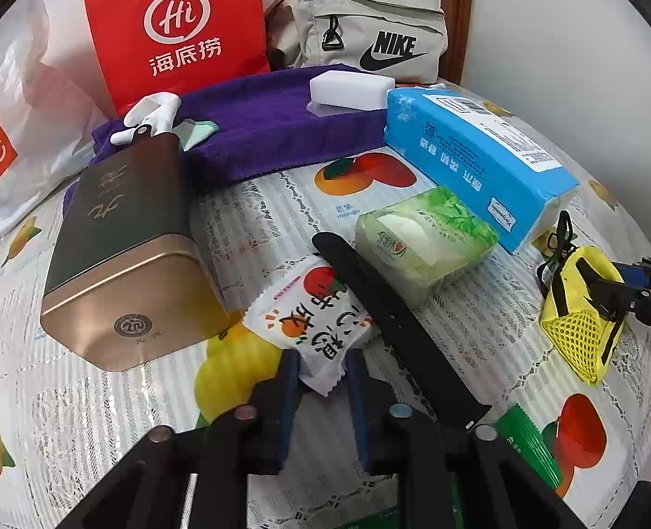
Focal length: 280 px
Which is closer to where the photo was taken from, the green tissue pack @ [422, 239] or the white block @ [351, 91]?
The green tissue pack

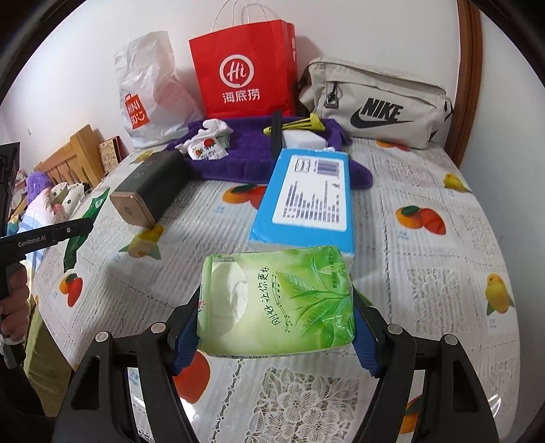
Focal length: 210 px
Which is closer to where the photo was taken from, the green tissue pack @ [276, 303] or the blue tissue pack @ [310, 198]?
The green tissue pack

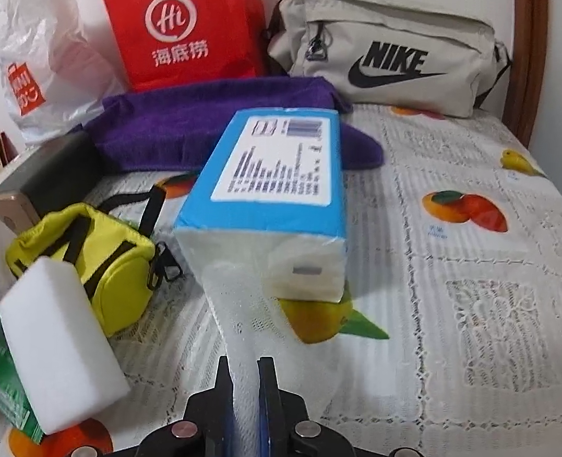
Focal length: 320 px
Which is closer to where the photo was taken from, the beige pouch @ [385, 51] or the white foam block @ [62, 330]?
The white foam block

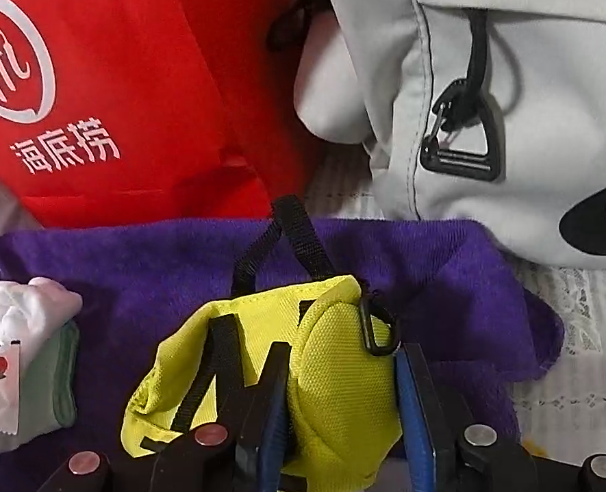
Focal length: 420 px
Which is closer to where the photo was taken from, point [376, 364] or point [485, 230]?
Point [376, 364]

